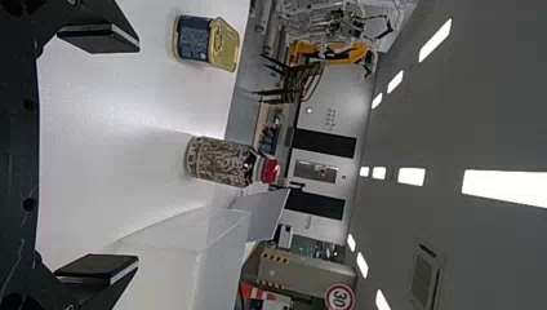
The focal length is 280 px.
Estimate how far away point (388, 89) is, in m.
7.90
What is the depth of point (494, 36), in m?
3.18
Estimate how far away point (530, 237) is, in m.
2.12
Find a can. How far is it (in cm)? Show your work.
Pixel: (208, 41)
Opposite edges: (205, 61), (209, 18)
Size in the image = sqrt((209 - 205)**2 + (61 - 18)**2) = 43 px
Real size ~ 4.8 cm
Depth = focal length * real size / size in the image = 280 * 4.8 / 43 = 31.3 cm
